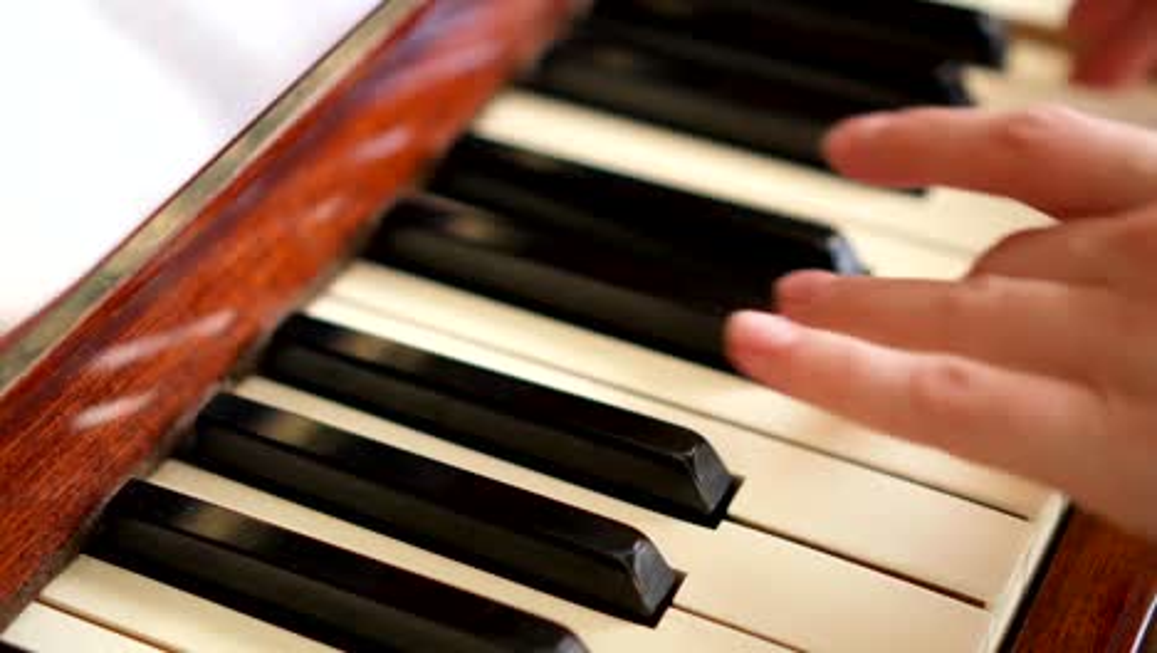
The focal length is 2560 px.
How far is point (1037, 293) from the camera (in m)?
0.417
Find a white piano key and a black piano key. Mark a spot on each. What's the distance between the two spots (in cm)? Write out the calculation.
White piano key: at (789, 483), depth ≈ 45.8 cm
Black piano key: at (436, 505), depth ≈ 44.3 cm
Offset in the image plane ≈ 6.3 cm
Depth offset = 45.8 − 44.3 = 1.5 cm
Total distance = √(offset in the image plane² + depth offset²) = √(6.3² + 1.5²) = 6.5 cm
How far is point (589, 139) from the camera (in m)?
0.539
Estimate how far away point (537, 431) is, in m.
0.457
